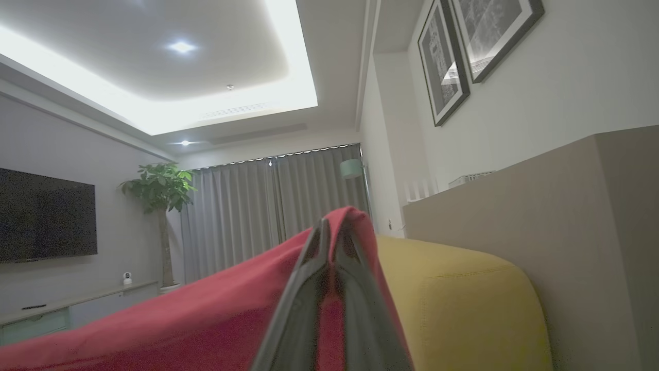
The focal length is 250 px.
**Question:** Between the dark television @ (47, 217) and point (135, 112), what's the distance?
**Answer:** ~1.64 meters

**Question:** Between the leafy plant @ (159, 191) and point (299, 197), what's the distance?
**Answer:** ~1.86 meters

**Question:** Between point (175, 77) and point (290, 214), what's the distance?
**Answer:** ~2.23 meters

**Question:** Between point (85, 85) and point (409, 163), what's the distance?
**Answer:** ~3.25 meters

